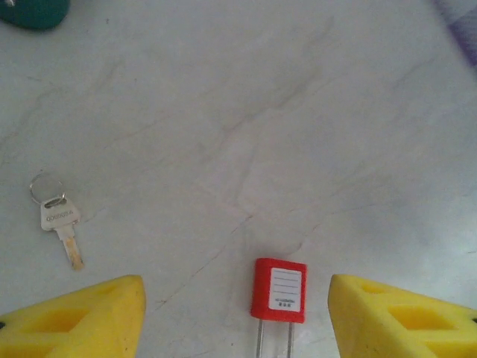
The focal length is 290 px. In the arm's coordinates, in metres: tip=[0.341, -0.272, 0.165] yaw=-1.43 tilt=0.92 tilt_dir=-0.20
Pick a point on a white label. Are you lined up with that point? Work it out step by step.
White label: pixel (285, 287)
Where the gripper would land, going straight down: (158, 296)
Gap right in the image: about 0.093 m
Gap up in the image: about 0.006 m
Image right, in the arm's axes = (cos(yaw), sin(yaw)) = (cos(-1.43), sin(-1.43)) = (0.140, -0.990)
Image up, in the arm's axes = (-sin(yaw), cos(yaw)) = (0.990, 0.140)
Move = gap right * image right + gap up * image up = 0.093 * (0.140, -0.990) + 0.006 * (0.990, 0.140) = (0.019, -0.091) m
Target = tip + move = (0.341, -0.272) + (0.019, -0.091) = (0.360, -0.363) m
Length of the move = sqrt(0.019^2 + (-0.091)^2) = 0.093 m
Lined up (within 0.02 m)? 0.093 >= 0.02, so no
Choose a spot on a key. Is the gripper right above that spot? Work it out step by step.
Key: pixel (59, 224)
Where the gripper would land, going straight down: (158, 296)
Gap right in the image: about -0.072 m
Gap up in the image: about 0.046 m
Image right, in the arm's axes = (cos(yaw), sin(yaw)) = (cos(-1.43), sin(-1.43)) = (0.140, -0.990)
Image up, in the arm's axes = (-sin(yaw), cos(yaw)) = (0.990, 0.140)
Move = gap right * image right + gap up * image up = -0.072 * (0.140, -0.990) + 0.046 * (0.990, 0.140) = (0.035, 0.078) m
Target = tip + move = (0.341, -0.272) + (0.035, 0.078) = (0.376, -0.194) m
Length of the move = sqrt(0.035^2 + 0.078^2) = 0.085 m
Lined up (within 0.02 m)? 0.085 >= 0.02, so no
